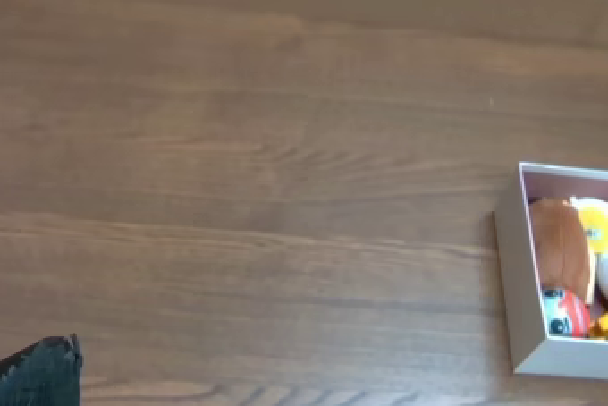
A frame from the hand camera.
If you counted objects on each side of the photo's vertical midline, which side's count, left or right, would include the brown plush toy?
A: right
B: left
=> A
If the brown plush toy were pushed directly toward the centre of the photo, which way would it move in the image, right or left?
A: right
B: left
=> B
